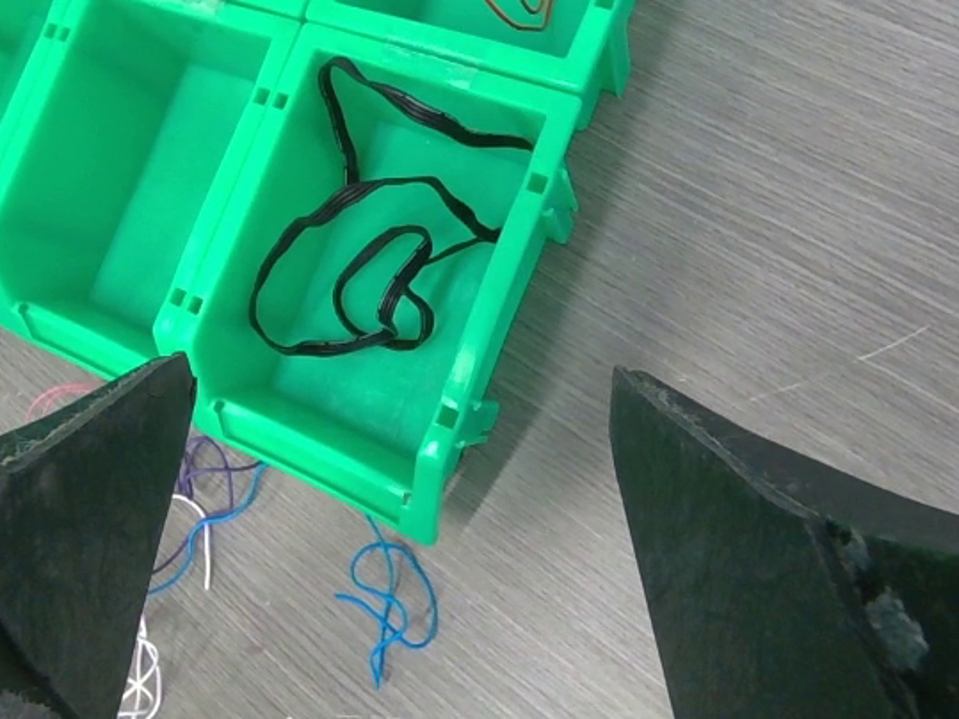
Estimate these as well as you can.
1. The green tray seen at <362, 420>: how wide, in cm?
~12.2cm
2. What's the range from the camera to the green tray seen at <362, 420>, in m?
~0.361m
